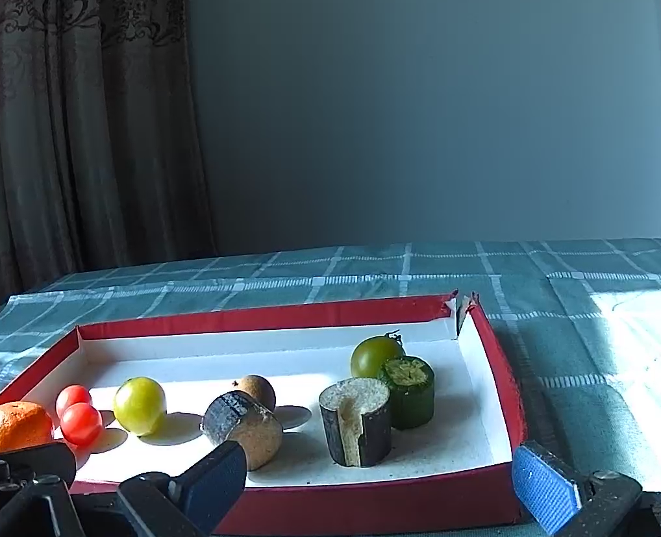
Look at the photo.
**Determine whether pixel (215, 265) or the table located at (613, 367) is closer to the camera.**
The table located at (613, 367).

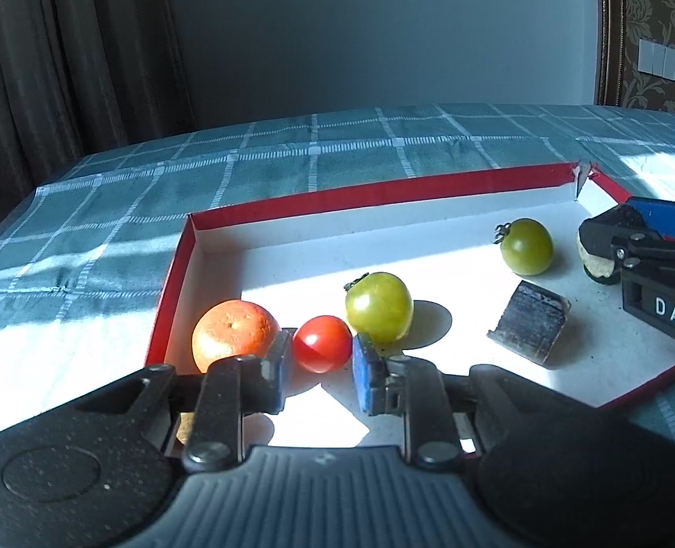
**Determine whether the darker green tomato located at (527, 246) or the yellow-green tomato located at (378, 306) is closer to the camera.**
The yellow-green tomato.

